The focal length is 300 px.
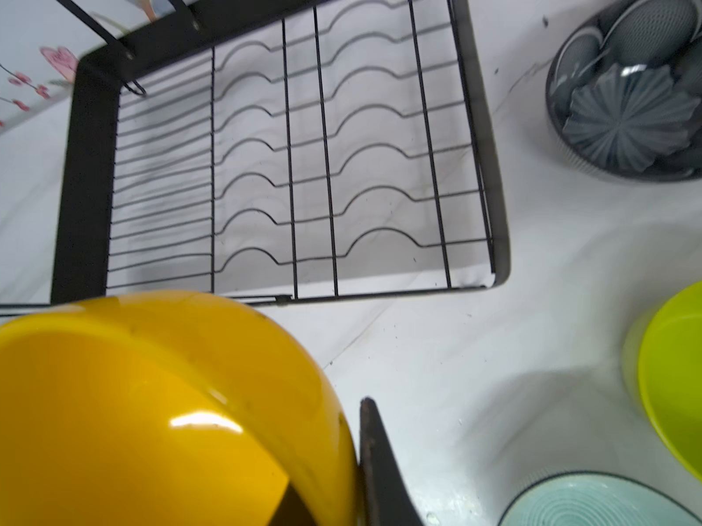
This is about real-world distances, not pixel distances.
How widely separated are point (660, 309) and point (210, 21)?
0.422m

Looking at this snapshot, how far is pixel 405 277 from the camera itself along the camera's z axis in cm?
25.7

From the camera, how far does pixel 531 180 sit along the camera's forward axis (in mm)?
238

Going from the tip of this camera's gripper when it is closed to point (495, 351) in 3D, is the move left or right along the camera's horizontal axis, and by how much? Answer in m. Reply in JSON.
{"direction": "right", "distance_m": 0.115}

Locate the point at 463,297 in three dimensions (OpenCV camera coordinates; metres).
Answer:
(0.090, 0.026, 0.243)

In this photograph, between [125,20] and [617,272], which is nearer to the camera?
[617,272]

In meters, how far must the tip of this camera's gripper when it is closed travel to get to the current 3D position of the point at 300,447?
0.041

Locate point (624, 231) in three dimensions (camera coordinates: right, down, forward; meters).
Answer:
(0.197, -0.021, 0.219)

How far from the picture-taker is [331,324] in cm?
27.1

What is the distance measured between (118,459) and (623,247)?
12.14 inches

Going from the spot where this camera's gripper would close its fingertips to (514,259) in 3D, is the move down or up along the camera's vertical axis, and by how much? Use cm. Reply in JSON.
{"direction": "up", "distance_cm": 5.0}

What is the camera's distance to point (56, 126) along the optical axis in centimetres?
42.9

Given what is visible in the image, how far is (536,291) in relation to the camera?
230mm

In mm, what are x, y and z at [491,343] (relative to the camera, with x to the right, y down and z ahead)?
(108, 58, 235)

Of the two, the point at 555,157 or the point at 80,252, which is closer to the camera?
the point at 555,157

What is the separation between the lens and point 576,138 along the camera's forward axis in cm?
21.8

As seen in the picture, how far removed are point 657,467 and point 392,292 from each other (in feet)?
0.647

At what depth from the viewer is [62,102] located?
1.423 ft

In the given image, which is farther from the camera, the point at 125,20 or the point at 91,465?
the point at 125,20

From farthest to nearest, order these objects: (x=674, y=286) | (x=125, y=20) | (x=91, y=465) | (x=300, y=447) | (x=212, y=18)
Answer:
1. (x=125, y=20)
2. (x=212, y=18)
3. (x=674, y=286)
4. (x=91, y=465)
5. (x=300, y=447)

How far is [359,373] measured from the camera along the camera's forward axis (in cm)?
26.0

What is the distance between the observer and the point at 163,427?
110mm

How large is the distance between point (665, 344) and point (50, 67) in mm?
781

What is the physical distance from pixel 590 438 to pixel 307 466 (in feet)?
0.803

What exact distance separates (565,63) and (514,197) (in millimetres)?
87

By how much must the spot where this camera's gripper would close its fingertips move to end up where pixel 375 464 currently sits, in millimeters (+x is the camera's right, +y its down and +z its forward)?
(10, -4, -28)

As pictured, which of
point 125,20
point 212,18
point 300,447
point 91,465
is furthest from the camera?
point 125,20
